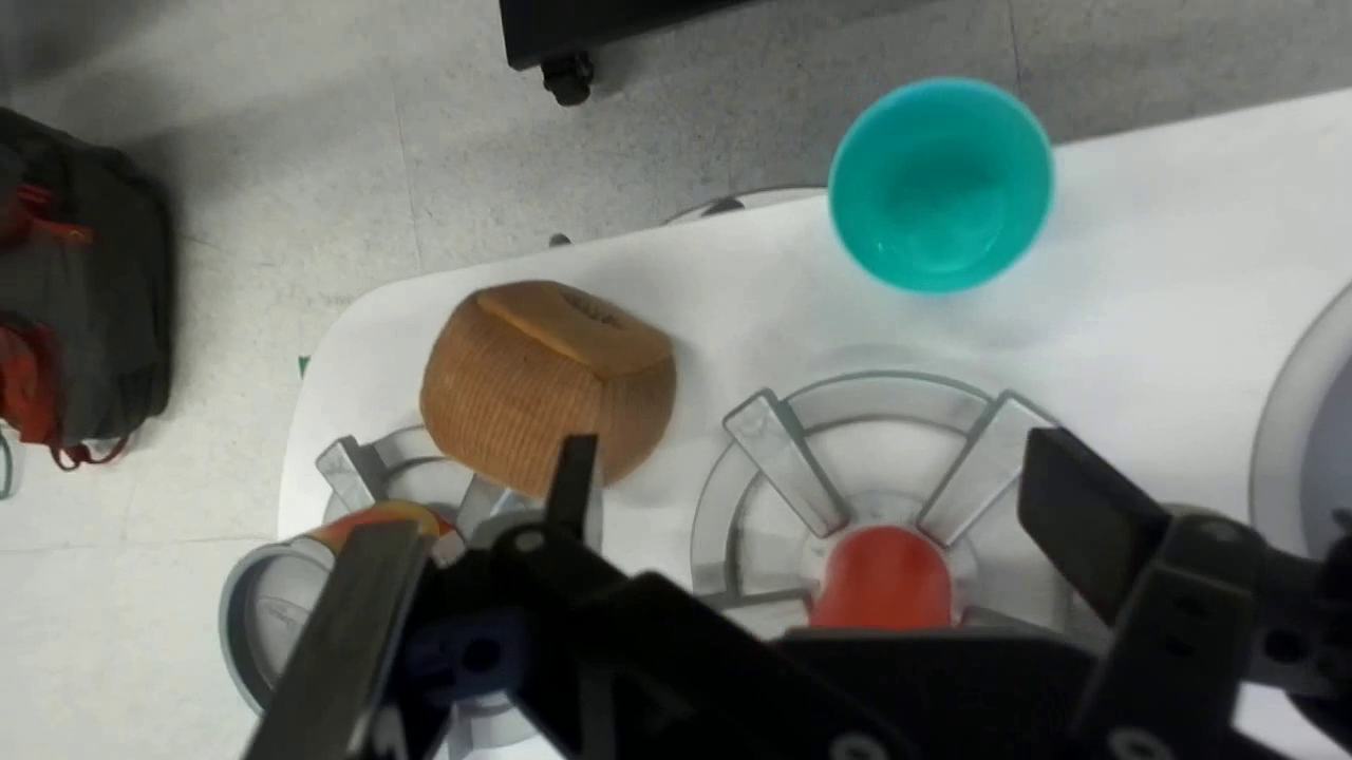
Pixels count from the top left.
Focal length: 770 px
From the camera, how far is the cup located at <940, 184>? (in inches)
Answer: Maybe 8.0 in.
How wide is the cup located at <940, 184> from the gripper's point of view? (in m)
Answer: Around 0.049 m, I'd say.
